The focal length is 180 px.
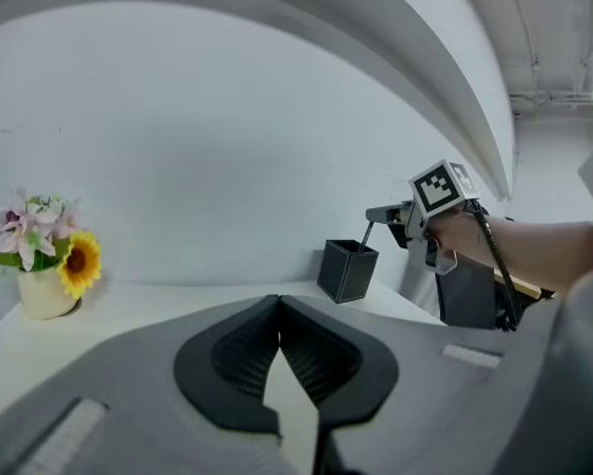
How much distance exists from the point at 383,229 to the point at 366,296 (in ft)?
0.806

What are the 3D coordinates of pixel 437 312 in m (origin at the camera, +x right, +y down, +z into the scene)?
(1.101, 0.619, 1.266)

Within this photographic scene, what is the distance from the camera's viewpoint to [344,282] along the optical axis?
0.385m

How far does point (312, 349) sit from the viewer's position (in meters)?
0.086

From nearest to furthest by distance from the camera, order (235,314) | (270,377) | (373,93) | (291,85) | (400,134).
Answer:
(235,314) < (270,377) < (291,85) < (373,93) < (400,134)

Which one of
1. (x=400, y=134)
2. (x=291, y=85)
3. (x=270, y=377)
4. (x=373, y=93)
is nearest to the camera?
(x=270, y=377)

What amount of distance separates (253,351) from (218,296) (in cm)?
28.9

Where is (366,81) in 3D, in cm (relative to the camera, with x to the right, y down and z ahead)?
(20.1, -40.9, 37.8)

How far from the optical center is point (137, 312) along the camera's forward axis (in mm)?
233

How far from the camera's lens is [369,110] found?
41.3 cm

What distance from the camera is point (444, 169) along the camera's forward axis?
207 mm

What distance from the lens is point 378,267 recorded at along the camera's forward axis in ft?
2.080

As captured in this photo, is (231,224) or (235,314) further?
(231,224)

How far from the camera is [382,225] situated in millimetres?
571

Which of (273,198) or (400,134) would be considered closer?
(273,198)

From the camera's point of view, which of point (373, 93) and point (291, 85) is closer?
point (291, 85)

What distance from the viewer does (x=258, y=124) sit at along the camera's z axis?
30.3 cm

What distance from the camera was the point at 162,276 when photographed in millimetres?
312

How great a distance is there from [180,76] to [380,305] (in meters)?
0.621

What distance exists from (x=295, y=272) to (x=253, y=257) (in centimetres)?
11.8

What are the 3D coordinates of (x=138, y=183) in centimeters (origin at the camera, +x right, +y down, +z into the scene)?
(-27.0, -8.5, 24.2)

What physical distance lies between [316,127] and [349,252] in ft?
0.907

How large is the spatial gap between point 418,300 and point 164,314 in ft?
3.919
